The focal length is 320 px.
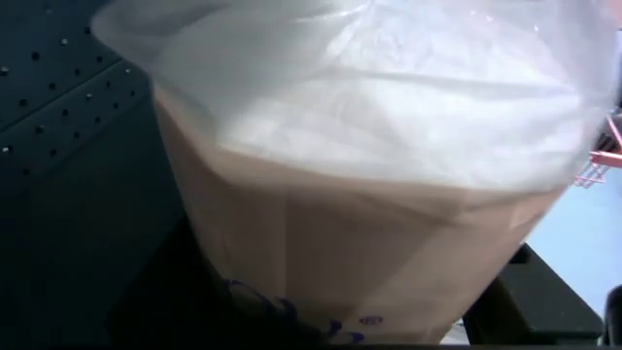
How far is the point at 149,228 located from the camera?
267mm

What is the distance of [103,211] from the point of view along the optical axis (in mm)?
265

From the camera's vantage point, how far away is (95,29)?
10.62 inches

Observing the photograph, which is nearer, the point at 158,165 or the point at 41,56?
the point at 41,56

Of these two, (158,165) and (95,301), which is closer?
(95,301)

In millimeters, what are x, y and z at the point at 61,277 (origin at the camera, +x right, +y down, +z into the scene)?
(-177, 69, 227)

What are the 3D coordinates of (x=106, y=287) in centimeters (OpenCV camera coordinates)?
(-14.7, 7.7, 23.1)

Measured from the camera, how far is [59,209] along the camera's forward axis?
25.7 cm

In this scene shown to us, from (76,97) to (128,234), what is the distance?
0.420 feet

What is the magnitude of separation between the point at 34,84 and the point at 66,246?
0.12m

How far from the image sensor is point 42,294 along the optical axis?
0.717 ft

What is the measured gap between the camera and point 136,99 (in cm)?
33.4

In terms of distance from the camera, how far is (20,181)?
0.820 feet

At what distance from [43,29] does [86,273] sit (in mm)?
183

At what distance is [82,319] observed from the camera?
215 millimetres

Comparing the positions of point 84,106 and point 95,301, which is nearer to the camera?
point 95,301

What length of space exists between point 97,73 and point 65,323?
20.8 centimetres

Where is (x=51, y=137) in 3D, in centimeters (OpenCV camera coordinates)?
(-21.3, -3.7, 26.2)

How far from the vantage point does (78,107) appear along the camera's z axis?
27.7 centimetres

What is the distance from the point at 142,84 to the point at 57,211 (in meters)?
0.15

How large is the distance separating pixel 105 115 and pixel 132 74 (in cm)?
5.0
